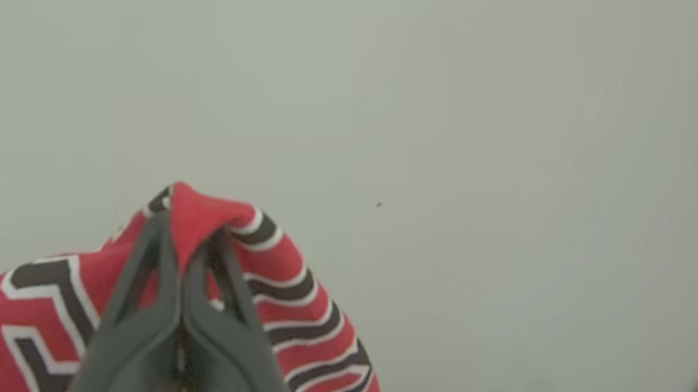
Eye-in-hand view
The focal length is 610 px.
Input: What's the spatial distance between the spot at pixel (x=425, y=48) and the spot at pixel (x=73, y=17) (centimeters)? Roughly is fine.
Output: 29 centimeters
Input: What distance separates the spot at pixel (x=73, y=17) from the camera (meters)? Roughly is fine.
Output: 0.39 meters
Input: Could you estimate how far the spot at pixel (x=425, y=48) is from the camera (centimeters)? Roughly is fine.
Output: 54 centimeters
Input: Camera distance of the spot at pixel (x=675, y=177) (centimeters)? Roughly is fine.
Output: 78 centimeters
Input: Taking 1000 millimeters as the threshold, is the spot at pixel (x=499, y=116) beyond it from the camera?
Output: Nope
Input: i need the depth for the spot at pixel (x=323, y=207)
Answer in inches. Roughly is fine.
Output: 22 inches
